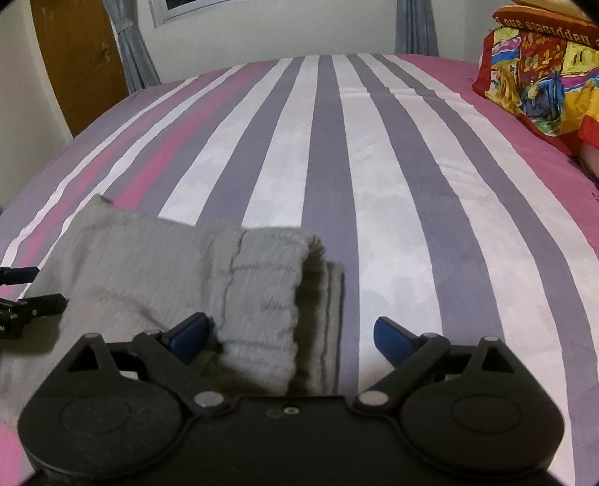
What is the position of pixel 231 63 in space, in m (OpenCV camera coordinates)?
(-0.394, -1.241, 1.487)

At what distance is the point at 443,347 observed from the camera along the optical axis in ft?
0.255

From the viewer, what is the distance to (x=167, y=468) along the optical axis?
0.107 ft

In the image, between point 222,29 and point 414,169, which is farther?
point 222,29

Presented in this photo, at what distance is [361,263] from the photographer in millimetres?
201

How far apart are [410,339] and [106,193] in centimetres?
42.8

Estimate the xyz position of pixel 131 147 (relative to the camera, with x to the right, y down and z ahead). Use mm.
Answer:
(-318, -207, 456)

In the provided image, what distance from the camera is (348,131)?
345 mm

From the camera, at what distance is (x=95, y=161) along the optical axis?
0.467 metres

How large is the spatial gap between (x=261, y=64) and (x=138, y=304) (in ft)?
3.281

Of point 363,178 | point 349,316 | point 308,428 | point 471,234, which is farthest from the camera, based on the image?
point 363,178

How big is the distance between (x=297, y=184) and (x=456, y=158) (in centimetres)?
20.2

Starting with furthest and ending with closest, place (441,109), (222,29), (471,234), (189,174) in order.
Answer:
(222,29) → (441,109) → (189,174) → (471,234)

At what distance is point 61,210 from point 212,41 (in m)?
1.652

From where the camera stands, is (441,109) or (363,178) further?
(441,109)

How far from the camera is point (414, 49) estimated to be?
125.8 centimetres

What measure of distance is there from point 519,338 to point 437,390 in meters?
0.150

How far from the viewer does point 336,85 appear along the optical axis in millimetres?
517

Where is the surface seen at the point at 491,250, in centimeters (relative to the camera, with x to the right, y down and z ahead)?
(16.8, 0.0, 18.6)

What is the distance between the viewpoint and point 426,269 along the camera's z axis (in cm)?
18.7

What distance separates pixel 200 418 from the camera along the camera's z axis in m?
0.049

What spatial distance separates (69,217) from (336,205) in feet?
1.309

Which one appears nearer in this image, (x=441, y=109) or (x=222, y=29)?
(x=441, y=109)
